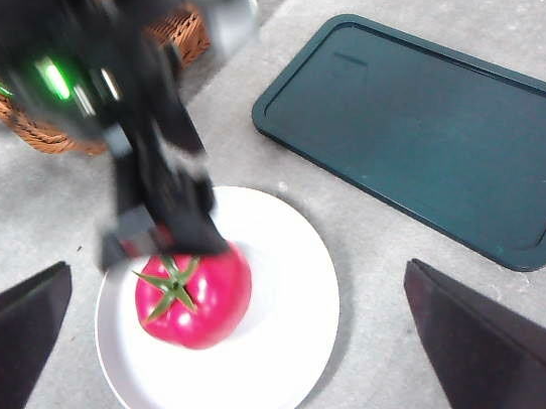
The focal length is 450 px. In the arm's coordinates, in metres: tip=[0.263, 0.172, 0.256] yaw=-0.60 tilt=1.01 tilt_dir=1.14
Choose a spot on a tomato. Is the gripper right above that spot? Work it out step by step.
Tomato: pixel (192, 298)
Spot straight below the gripper: (323, 403)
Error right in the image: about -0.073 m
Error up in the image: about 0.054 m
Image right, in the arm's axes = (cos(yaw), sin(yaw)) = (cos(-0.60), sin(-0.60)) = (0.825, -0.565)
Image up, in the arm's axes = (-sin(yaw), cos(yaw)) = (0.565, 0.825)
Move = error right * image right + error up * image up = -0.073 * (0.825, -0.565) + 0.054 * (0.565, 0.825) = (-0.030, 0.086) m
New position = tip + move = (0.263, 0.172) + (-0.030, 0.086) = (0.233, 0.258) m
Length of the move = sqrt((-0.030)^2 + 0.086^2) = 0.091 m
Lined up (within 0.02 m)? 0.091 >= 0.02, so no
